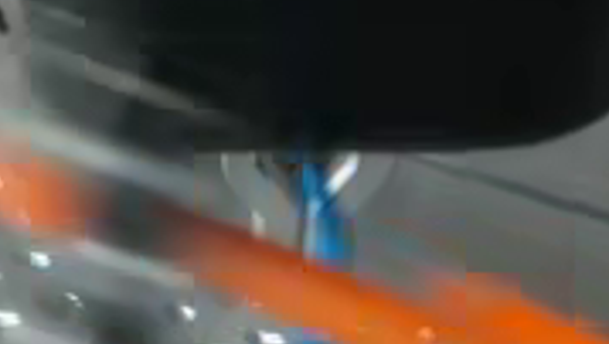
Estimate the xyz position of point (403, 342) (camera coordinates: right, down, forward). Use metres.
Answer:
(0.025, 0.043, 0.264)

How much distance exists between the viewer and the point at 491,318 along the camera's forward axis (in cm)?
27.9

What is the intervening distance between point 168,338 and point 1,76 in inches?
3.88

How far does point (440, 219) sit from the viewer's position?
0.301 metres

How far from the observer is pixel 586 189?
33.2cm

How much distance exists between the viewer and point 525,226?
1.015 ft

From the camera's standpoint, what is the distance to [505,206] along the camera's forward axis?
0.314 meters

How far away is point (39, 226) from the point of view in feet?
0.837

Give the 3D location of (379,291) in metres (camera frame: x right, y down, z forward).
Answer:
(0.020, 0.031, 0.274)

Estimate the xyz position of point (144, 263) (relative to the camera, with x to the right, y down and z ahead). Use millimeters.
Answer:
(-40, 23, 257)

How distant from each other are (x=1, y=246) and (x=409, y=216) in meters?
0.116

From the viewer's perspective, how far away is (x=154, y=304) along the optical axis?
0.249 metres

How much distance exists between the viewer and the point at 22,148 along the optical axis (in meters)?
0.273

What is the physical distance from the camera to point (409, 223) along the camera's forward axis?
29.7 centimetres
